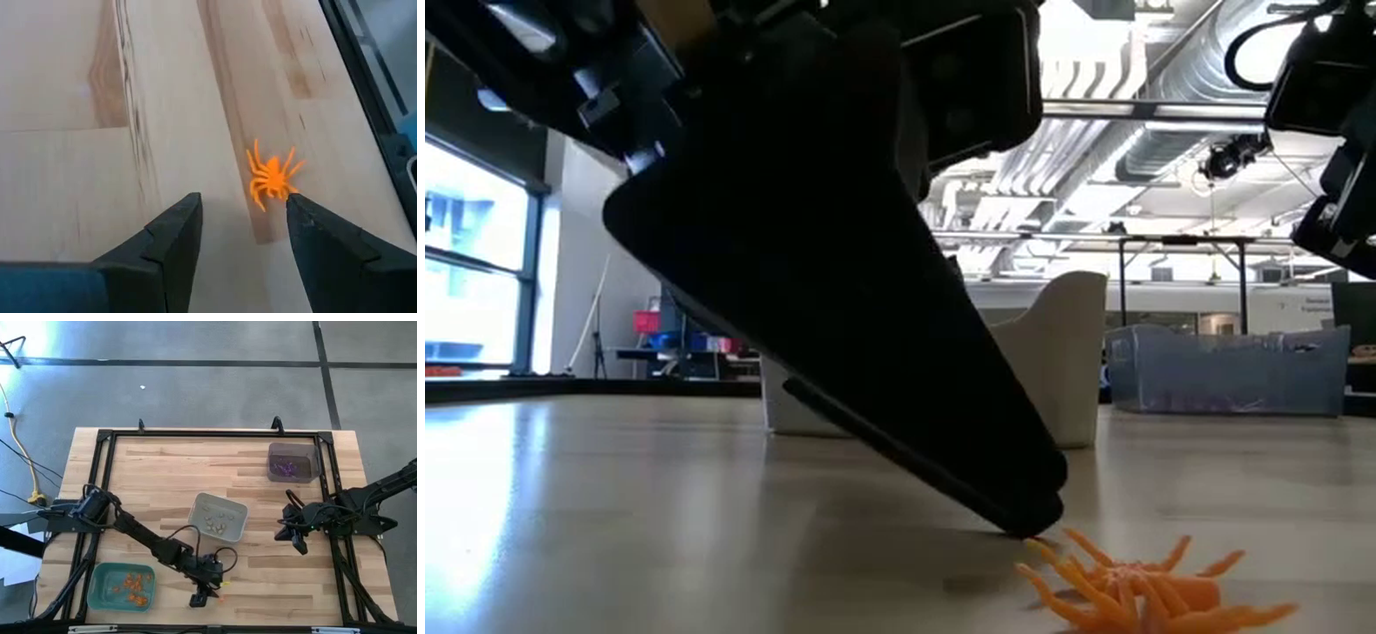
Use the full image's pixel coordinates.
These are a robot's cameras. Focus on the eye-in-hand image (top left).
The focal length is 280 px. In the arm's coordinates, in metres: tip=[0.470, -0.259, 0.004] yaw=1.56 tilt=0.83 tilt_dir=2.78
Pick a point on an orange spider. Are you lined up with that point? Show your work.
Orange spider: at (272, 177)
Spot straight below the gripper: (237, 213)
Error right in the image ≈ 0.017 m
Error up in the image ≈ 0.017 m
Image right, in the arm's axes = (cos(yaw), sin(yaw)) = (cos(1.56), sin(1.56)) = (0.011, 1.000)
Image up, in the arm's axes = (-sin(yaw), cos(yaw)) = (-1.000, 0.011)
Move = error right × image right + error up × image up = 0.017 × (0.011, 1.000) + 0.017 × (-1.000, 0.011) = (-0.017, 0.017) m
New position = tip + move = (0.470, -0.259) + (-0.017, 0.017) = (0.453, -0.242) m
Distance to move = √((-0.017)² + 0.017²) = 0.024 m
Lined up (within 0.02 m)? 0.024 ≥ 0.02, so no
